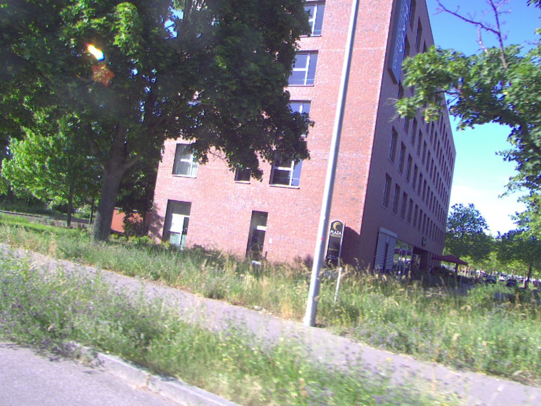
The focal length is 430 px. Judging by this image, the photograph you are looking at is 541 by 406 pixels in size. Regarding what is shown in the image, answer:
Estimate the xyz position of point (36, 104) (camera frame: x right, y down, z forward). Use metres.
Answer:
(-7.56, -3.04, 14.73)

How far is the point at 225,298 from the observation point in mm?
8807

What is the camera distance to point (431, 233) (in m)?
54.9

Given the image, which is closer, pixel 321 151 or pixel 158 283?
pixel 158 283

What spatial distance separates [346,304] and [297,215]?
1811 centimetres

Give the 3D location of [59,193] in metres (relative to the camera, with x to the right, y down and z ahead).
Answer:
(-17.75, -0.67, 37.78)

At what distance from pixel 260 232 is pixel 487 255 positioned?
61676 mm

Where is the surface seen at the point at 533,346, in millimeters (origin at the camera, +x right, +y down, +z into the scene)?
(3856, 2027, 6066)

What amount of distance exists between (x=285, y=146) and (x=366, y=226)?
11944mm

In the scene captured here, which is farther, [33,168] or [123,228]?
[123,228]

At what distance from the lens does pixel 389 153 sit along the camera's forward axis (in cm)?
2942

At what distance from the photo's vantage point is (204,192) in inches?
1138

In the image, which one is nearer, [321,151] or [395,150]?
[321,151]

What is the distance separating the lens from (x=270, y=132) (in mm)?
16118

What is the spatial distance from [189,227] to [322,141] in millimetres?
10422

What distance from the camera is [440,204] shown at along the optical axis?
202 ft

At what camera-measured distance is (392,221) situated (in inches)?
1240

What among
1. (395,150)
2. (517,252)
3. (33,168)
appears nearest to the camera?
(395,150)

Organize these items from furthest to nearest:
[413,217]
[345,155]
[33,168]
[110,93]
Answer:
[413,217] > [33,168] > [345,155] > [110,93]

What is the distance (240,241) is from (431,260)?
129ft

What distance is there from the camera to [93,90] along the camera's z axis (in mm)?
9572

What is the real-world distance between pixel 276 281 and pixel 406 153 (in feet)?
88.1

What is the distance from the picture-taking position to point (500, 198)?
20427 mm
